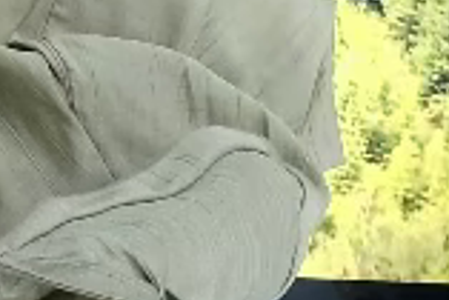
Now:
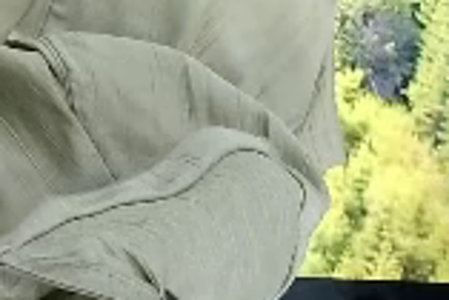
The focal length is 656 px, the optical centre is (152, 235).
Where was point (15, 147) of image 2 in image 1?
[17, 147]
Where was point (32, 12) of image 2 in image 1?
[34, 14]
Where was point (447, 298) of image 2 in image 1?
[447, 299]
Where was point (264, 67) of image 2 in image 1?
[265, 68]
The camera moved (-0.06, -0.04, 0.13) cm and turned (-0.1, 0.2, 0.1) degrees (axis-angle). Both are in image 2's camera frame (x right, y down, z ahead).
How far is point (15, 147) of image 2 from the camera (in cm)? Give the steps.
Same point in image 1: (17, 147)
Lens distortion: small
Corrected for the turn = (17, 147) rotated by (0.1, -0.2, -0.1) degrees = (14, 146)
Shift in x = 14 - 15 = -1 px, too small to triangulate
Depth by eye ≈ 32.7 cm
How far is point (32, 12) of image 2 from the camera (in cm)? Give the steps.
Same point in image 1: (34, 14)
Lens distortion: small
Corrected for the turn = (34, 14) rotated by (0.1, -0.2, -0.1) degrees = (31, 13)
Shift in x = 31 - 32 = -1 px, too small to triangulate
Depth by eye ≈ 32.6 cm
